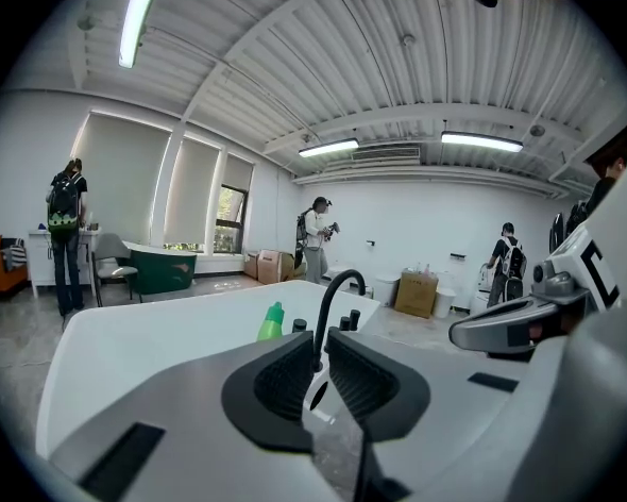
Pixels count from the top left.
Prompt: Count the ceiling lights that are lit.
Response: Three

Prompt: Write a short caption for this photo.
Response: People with backpacks working in a white room

Prompt: Verify: the point at <217, 234> has smaller depth from the camera than the point at <174, 200>.
Response: no

Prompt: Give me the range from the camera to the point at <223, 246>. Answer in feet.
Response: 11

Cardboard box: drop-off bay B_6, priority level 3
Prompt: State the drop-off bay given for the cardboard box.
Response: The cardboard box goes to bay B_6.

Prompt: farther from camera: the bottle at <271, 320> or the point at <446, 151>?
Response: point at <446, 151>

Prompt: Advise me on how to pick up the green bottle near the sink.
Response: Grip it gently around its body and keep it upright so nothing spills.

Prompt: Compute the depth of the point at <371, 126> in camera coordinates. Answer in feet.
Response: 7

